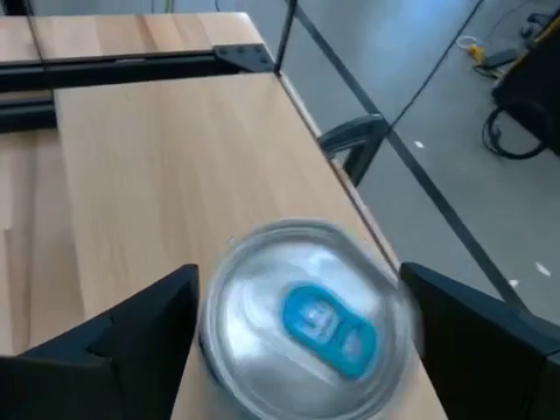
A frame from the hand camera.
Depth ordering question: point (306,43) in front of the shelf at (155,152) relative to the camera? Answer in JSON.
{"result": false}
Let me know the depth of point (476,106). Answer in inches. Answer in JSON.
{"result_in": 81.0}
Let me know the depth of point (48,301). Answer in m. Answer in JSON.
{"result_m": 0.247}
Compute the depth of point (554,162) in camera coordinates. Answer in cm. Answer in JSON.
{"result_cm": 189.3}
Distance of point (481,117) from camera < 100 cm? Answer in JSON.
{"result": false}
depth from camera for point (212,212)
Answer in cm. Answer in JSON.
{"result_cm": 26.1}
